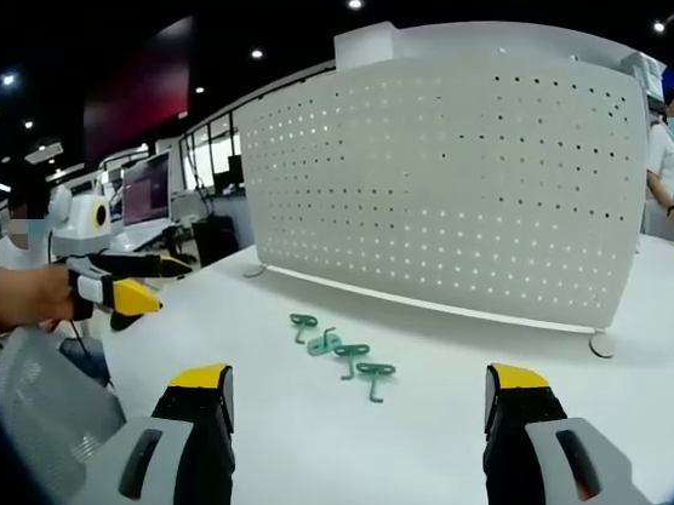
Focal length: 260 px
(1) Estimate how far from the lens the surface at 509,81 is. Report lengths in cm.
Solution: 19.9 cm
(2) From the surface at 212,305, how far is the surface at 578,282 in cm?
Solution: 61.0 cm
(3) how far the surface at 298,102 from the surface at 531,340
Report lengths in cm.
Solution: 51.5 cm
